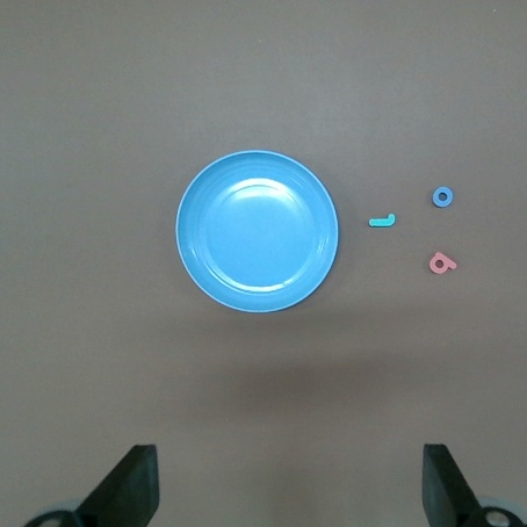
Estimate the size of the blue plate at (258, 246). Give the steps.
Physical span: about 19.8 cm
Edge pixels: (175, 232), (338, 232)
Span in the image = 338 - 175 = 163 px
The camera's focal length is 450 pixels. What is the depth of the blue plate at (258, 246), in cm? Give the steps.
Distance from the camera = focal length * physical span / span in the image = 450 * 19.8 / 163 = 54.7 cm
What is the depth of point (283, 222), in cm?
56.6
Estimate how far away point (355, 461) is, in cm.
62.6
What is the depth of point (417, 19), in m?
0.535
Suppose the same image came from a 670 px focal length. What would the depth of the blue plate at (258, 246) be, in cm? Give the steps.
Distance from the camera = focal length * physical span / span in the image = 670 * 19.8 / 163 = 81.4 cm
